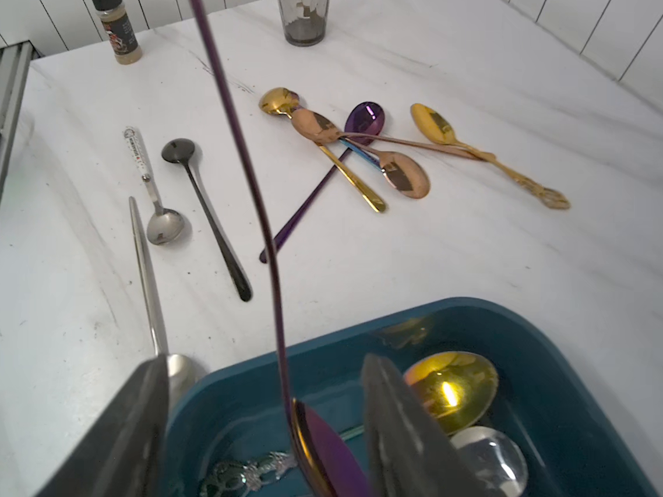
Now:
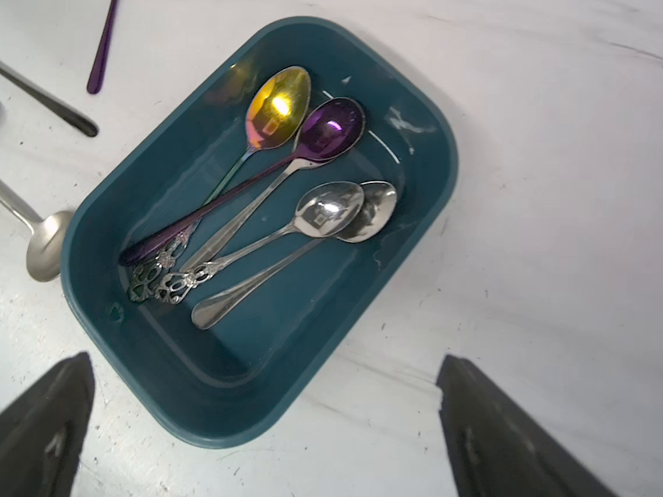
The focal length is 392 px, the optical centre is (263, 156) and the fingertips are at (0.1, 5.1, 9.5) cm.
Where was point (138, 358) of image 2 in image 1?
out of view
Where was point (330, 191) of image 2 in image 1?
out of view
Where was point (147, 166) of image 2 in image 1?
[281, 372]
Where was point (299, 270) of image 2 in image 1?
out of view
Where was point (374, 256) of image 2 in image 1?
out of view
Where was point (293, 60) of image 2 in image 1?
[480, 345]
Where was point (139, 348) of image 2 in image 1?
out of view
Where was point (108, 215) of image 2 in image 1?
[225, 397]
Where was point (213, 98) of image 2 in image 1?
[374, 333]
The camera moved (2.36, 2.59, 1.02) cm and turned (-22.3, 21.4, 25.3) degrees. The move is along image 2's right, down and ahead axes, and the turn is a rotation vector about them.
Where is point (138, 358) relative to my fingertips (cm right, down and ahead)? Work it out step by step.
In image 1: out of view, so can't triangulate
Depth: about 23.5 cm
Right of the camera: about -7.5 cm
Down from the camera: about 11.3 cm
Offset = (right, down, depth) - fingertips = (-7.5, 11.3, 23.5) - (0.1, 5.1, 9.5) = (-7.6, 6.2, 14.0) cm
Would the fingertips close on that exact spot? no
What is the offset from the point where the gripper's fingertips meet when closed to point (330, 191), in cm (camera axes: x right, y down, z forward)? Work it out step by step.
In image 1: out of view, so can't triangulate
Depth: about 29.0 cm
Right of the camera: about 4.9 cm
Down from the camera: about 2.4 cm
Offset = (right, down, depth) - fingertips = (4.9, 2.4, 29.0) - (0.1, 5.1, 9.5) = (4.8, -2.7, 19.5) cm
Would the fingertips close on that exact spot? no
